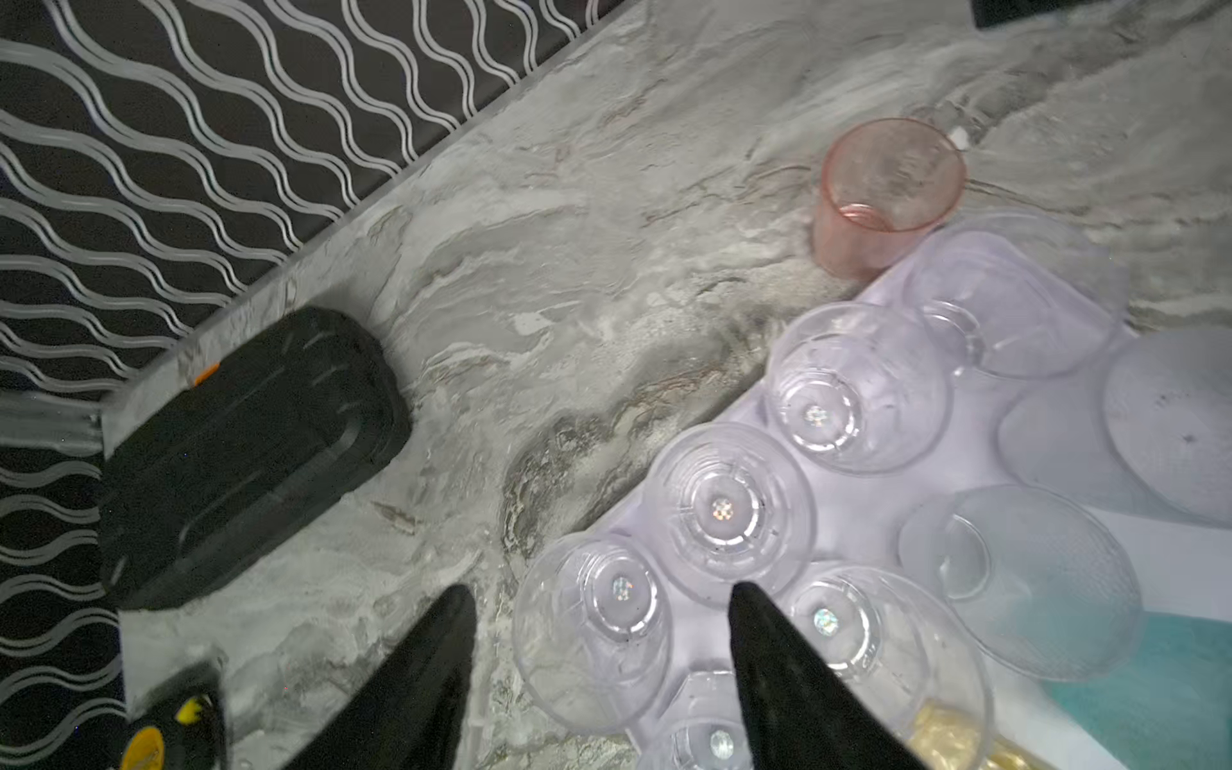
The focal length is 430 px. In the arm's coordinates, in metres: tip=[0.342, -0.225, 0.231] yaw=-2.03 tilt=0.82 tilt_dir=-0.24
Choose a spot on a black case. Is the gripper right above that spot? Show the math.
Black case: at (292, 423)
Where the gripper would land: (677, 548)
Offset right in the picture ~ -0.278 m
Offset up in the picture ~ 0.081 m
Picture right, in the arm's axes = (cos(yaw), sin(yaw)) = (cos(-2.03), sin(-2.03)) = (-0.443, -0.896)
Picture up, in the arm's axes = (-sin(yaw), cos(yaw)) = (0.896, -0.443)
Move = offset right * picture right + offset up * picture up = -0.278 * (-0.443, -0.896) + 0.081 * (0.896, -0.443) = (0.196, 0.213) m
New position = tip + move = (0.342, -0.225) + (0.196, 0.213) = (0.538, -0.012) m
Length of the move = sqrt(0.196**2 + 0.213**2) = 0.289 m
Lined up (within 0.02 m)? 0.289 >= 0.02, so no
